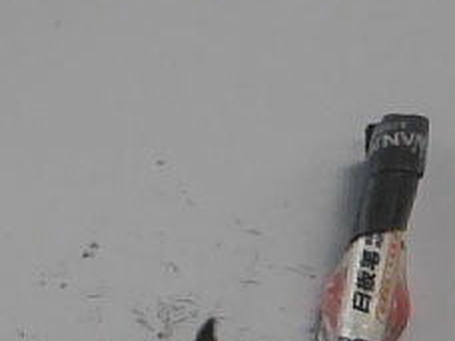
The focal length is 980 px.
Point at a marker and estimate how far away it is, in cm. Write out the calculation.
Location: (366, 292)
Endpoints: (324, 289), (408, 298)
Apparent size = √((408 − 324)² + (298 − 289)²) = 84 px
Actual size ≈ 2.8 cm
Depth = focal length × actual size ÷ apparent size = 980 × 2.8 ÷ 84 = 32.7 cm
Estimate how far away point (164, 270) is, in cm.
35.0
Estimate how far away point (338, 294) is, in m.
0.327
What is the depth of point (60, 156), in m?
0.362
